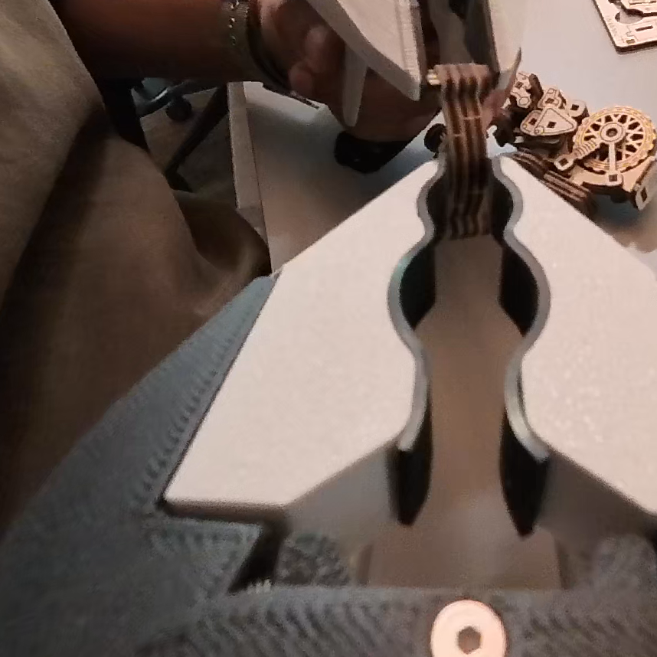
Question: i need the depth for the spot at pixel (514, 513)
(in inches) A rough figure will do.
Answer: 3 in

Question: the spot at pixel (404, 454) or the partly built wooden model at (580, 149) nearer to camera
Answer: the spot at pixel (404, 454)

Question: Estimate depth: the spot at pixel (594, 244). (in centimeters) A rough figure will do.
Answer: 9 cm

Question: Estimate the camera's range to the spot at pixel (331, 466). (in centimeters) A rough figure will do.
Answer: 7 cm

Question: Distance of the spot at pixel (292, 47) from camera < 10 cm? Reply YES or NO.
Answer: NO

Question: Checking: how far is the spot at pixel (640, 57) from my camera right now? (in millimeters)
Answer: 274 mm

